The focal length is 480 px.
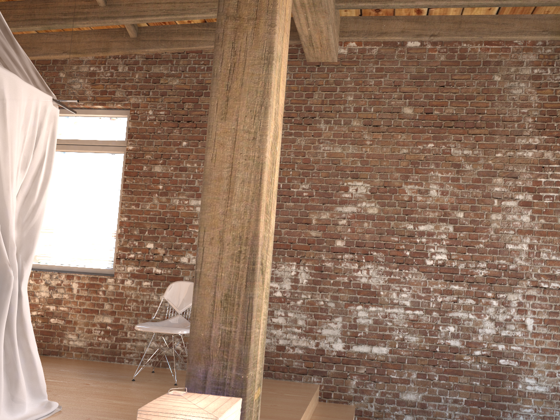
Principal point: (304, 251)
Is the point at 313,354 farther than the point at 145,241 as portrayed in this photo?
No

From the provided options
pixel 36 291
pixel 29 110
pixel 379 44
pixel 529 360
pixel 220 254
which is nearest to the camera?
pixel 220 254

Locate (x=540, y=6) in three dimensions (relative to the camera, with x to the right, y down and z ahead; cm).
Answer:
(195, -203, 400)

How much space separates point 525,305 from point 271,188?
3.16 meters

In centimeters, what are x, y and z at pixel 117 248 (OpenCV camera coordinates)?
(-194, -3, 503)

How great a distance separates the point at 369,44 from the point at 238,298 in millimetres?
3611

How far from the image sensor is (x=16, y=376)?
9.75 ft

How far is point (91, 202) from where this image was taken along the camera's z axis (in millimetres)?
5212

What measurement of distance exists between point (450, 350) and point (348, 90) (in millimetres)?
2698

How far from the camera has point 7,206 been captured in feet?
9.46

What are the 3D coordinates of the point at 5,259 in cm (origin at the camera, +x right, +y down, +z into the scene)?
(-180, 5, 292)

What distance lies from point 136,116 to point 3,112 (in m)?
2.37

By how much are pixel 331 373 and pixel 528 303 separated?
6.34 feet

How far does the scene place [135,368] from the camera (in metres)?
4.78

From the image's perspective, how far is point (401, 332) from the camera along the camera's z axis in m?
4.56

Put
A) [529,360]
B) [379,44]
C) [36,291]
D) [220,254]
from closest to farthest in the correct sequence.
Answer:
[220,254] < [529,360] < [379,44] < [36,291]

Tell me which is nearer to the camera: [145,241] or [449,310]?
[449,310]

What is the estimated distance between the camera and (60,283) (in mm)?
5096

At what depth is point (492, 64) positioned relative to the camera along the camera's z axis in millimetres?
4593

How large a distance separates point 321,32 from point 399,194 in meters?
1.62

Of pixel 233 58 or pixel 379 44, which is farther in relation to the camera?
pixel 379 44

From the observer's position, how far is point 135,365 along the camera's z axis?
16.2ft

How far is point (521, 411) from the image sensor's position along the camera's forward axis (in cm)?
436
